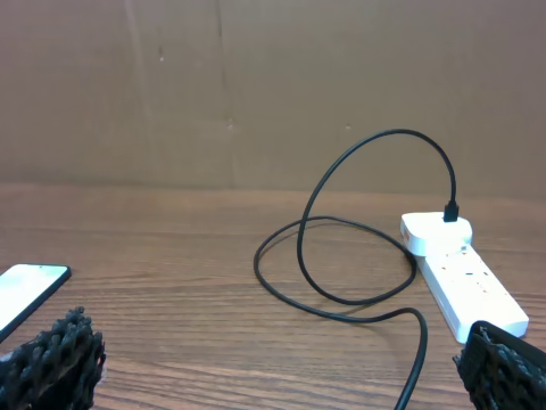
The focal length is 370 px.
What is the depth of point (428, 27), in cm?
50.8
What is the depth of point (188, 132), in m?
0.621
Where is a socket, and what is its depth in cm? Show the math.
Pixel: (460, 277)
Edge pixels: (431, 293), (484, 263)
Apparent size = sqrt((484 - 431)^2 + (293 - 263)^2) = 61 px
True size ≈ 6.5 cm
Depth = focal length * true size / apparent size = 370 * 6.5 / 61 = 39.4 cm
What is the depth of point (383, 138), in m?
0.581
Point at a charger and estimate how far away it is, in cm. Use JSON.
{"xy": [435, 234], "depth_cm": 39.4}
